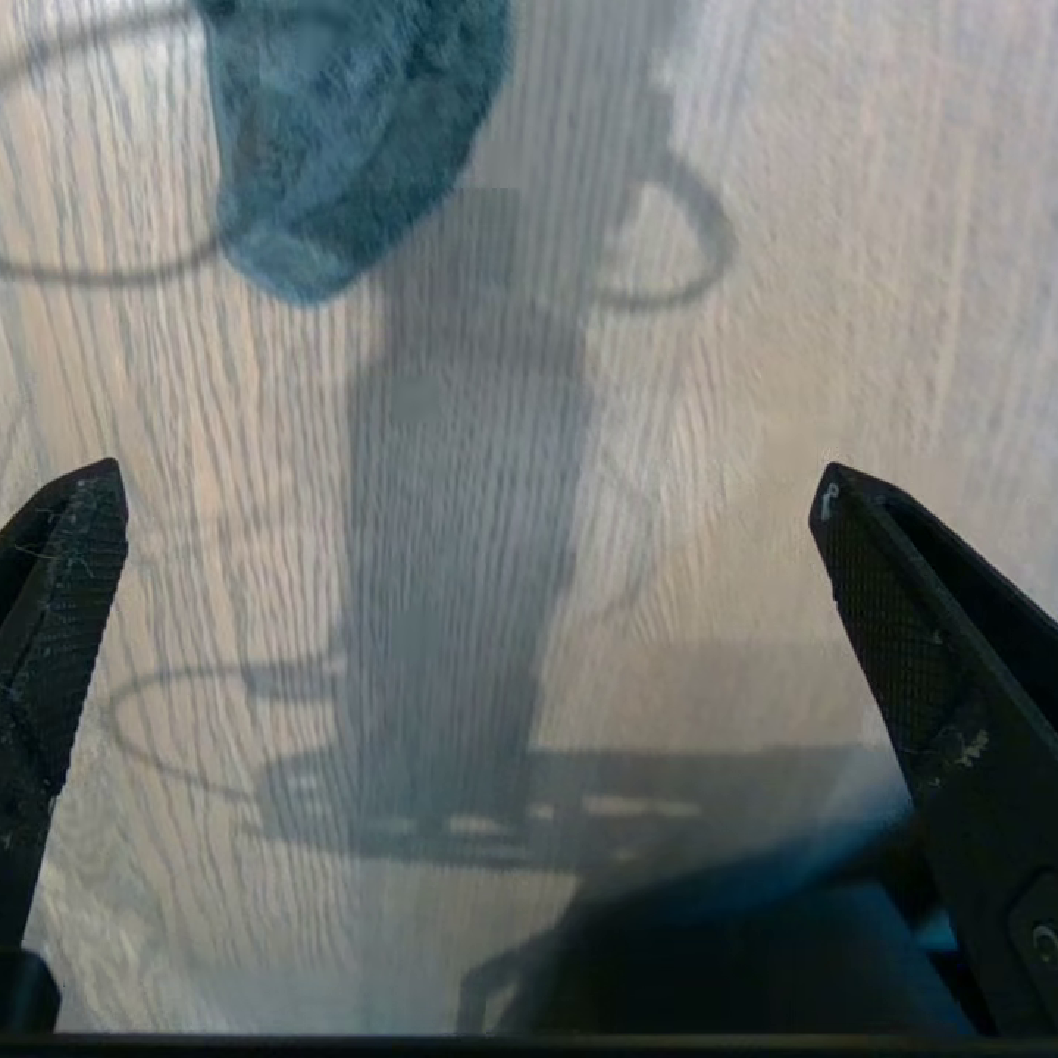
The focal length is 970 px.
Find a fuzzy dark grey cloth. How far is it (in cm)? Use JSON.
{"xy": [356, 83], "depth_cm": 29.6}
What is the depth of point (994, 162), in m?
0.320
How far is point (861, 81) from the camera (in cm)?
30.4
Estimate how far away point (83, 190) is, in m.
0.323
